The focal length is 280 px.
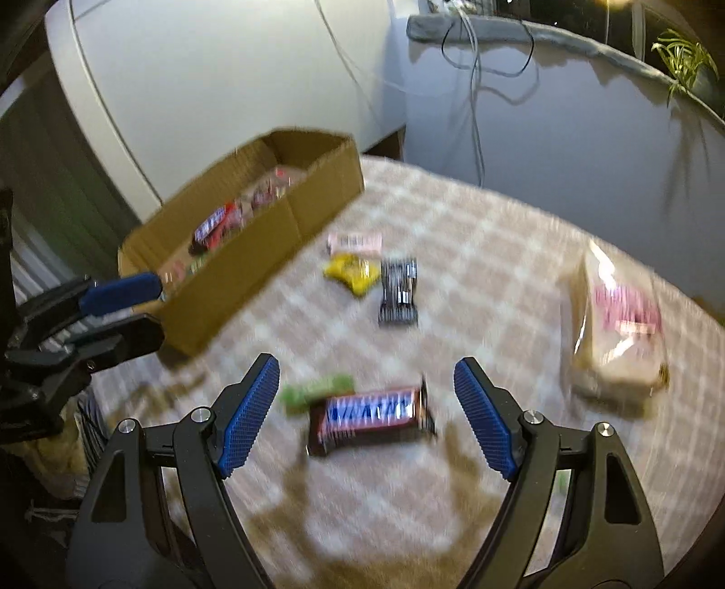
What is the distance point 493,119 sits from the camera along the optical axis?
510 mm

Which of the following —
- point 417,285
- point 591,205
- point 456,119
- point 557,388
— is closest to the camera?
point 557,388

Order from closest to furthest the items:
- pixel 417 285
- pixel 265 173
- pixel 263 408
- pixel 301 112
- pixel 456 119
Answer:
pixel 263 408 → pixel 417 285 → pixel 265 173 → pixel 301 112 → pixel 456 119

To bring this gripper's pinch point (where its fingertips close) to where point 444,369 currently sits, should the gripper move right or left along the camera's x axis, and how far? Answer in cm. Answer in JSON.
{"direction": "right", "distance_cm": 5.1}

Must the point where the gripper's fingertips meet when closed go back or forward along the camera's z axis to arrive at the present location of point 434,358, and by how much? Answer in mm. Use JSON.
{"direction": "forward", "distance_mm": 49}

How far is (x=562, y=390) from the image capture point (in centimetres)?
14.4

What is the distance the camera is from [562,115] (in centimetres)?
38.6

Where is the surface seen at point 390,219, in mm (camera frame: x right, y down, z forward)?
(26, -65, 261)

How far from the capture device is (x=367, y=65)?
47.3cm

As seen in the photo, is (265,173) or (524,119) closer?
(265,173)

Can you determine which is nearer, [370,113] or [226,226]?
[226,226]

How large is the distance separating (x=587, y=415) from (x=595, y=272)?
100 mm

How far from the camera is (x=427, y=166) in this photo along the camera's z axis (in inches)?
29.73

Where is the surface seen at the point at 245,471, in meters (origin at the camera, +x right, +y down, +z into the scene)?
(-0.079, 0.124, 0.146)

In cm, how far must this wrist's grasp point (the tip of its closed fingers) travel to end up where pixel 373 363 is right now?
5.7

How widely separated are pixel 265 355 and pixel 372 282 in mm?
125

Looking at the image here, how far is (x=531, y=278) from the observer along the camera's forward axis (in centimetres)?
19.9

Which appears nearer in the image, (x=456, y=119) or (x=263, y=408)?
(x=263, y=408)

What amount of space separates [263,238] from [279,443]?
0.155 meters

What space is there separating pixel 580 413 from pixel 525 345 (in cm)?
6.6

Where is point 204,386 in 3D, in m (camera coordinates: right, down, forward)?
(-0.127, 0.079, 0.188)

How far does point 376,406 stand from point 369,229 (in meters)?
0.164

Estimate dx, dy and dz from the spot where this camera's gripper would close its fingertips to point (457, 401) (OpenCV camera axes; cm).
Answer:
(5.8, 3.5, 2.9)

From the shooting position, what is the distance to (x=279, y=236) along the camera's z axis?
0.229 m

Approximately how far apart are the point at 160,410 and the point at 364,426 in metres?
0.183

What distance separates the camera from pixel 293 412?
0.555 ft

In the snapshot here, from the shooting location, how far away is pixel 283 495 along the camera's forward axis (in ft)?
0.443
